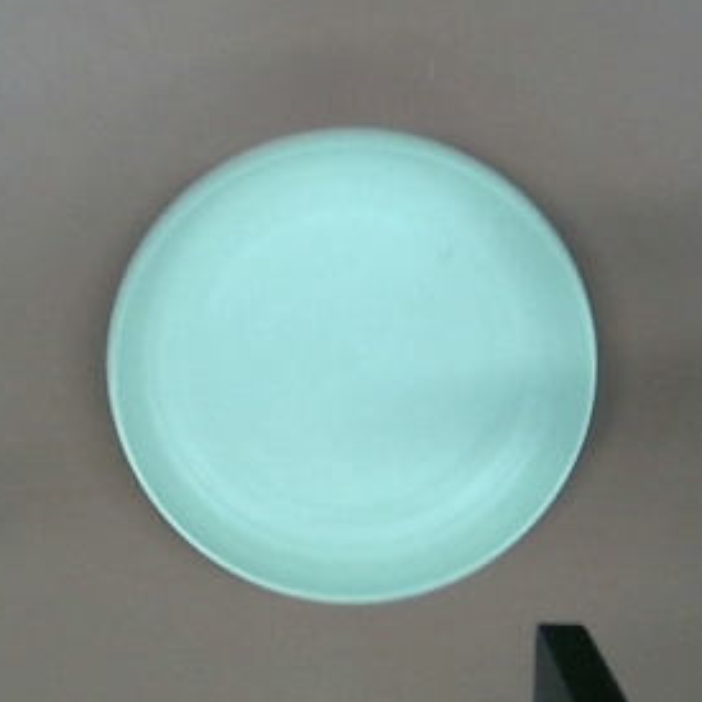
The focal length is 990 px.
To fit around the plate, the fingers should spread 232 millimeters.
The depth of the plate is 480 millimeters.
